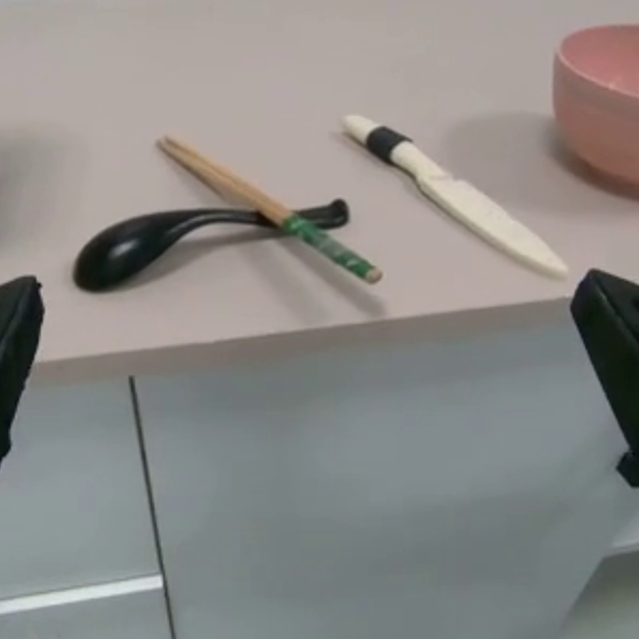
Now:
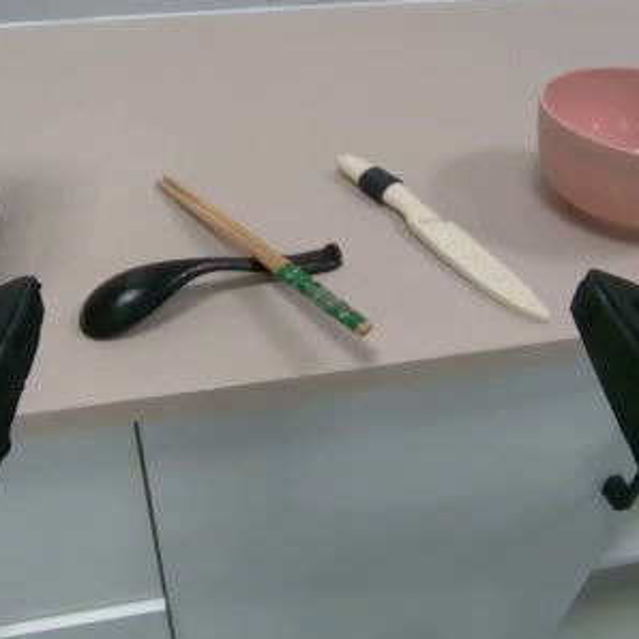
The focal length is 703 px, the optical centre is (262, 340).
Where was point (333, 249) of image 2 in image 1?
[340, 205]
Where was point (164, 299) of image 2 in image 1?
[161, 250]
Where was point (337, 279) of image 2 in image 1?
[344, 234]
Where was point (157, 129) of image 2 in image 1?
[158, 92]
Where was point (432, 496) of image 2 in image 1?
[441, 468]
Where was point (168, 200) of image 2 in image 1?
[167, 158]
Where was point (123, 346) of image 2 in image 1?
[118, 298]
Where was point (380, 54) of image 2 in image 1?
[387, 24]
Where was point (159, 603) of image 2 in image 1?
[156, 581]
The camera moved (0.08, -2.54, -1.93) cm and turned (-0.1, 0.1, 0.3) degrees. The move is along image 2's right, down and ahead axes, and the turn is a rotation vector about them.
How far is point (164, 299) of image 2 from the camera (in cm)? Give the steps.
Same point in image 1: (161, 250)
Lens distortion: small
Corrected for the turn = (161, 250) rotated by (0.1, -0.1, -0.3) degrees = (159, 249)
Shift in y = 249 - 299 = -50 px
Pixels from centre = 249 - 340 = -91 px
Depth = (focal length · move down - pixels from centre · move ahead) / shift = (703 · (-2.54) - (-91) · (-1.93)) / (-50) = (-1785.62 - 175.63) / (-50) = -1961.25 / (-50) = 39.2 cm
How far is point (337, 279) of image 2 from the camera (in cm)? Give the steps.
Same point in image 1: (344, 234)
Lens distortion: small
Corrected for the turn = (344, 234) rotated by (0.1, -0.1, -0.3) degrees = (342, 232)
Shift in y = 232 - 279 = -47 px
Pixels from centre = 232 - 340 = -108 px
Depth = (focal length · move down - pixels from centre · move ahead) / shift = (703 · (-2.54) - (-108) · (-1.93)) / (-47) = (-1785.62 - 208.44) / (-47) = -1994.06 / (-47) = 42.4 cm
